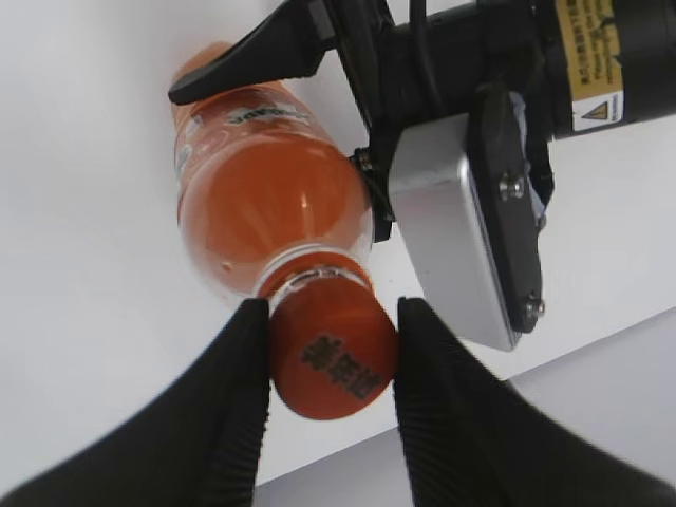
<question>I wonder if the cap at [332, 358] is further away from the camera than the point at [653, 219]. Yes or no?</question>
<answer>No.</answer>
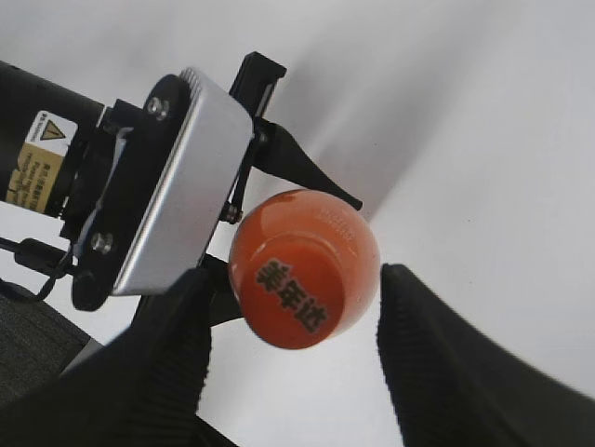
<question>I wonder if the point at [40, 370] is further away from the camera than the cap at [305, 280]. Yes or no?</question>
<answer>Yes.</answer>
